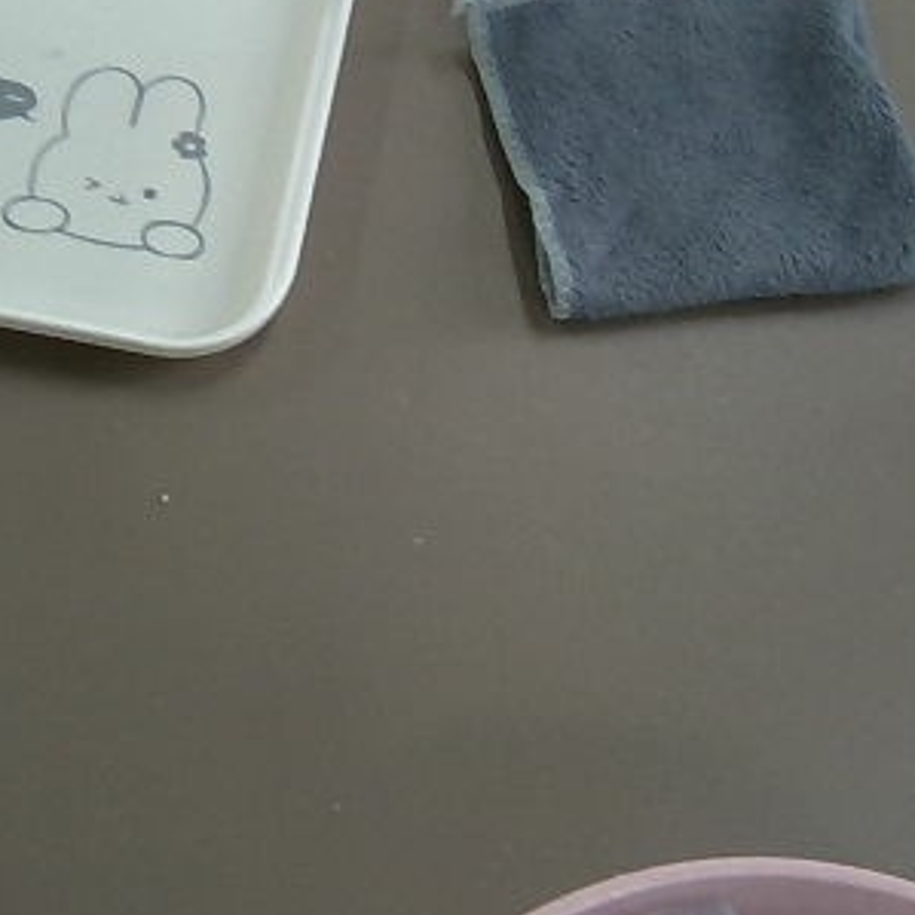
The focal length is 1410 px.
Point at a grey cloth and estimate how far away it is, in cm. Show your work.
Pixel: (693, 114)
Edge pixels: (504, 140), (888, 100)
Apparent size = √((888 - 504)² + (140 - 100)²) = 386 px
True size ≈ 12.7 cm
Distance from the camera = focal length · true size / apparent size = 1410 · 12.7 / 386 = 46.4 cm
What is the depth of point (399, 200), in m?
0.457
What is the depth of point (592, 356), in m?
0.437
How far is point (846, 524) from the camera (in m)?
0.417
